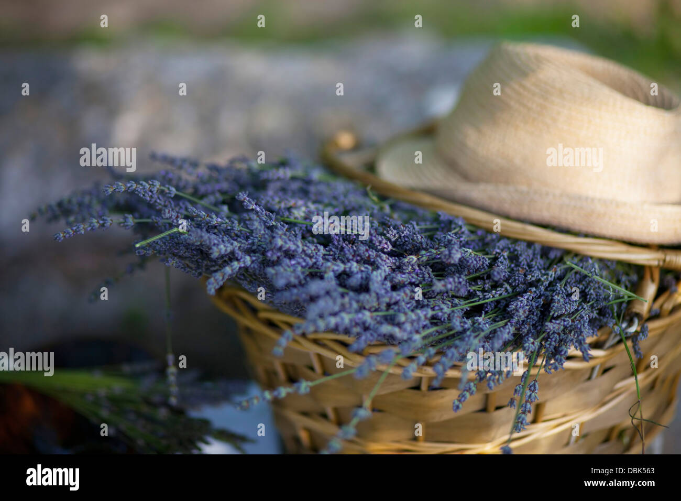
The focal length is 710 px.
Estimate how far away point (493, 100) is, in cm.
62.1
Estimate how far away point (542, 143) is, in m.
0.59
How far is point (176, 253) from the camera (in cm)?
51.5
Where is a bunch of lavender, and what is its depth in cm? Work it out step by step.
Pixel: (361, 273)
Edges: (42, 208), (639, 339)
Size in pixels = sqrt((639 - 42)**2 + (339 - 208)**2) = 611 px
Physical size ~ 43.0 cm
Depth = focal length * physical size / size in pixels = 710 * 43.0 / 611 = 50.0 cm
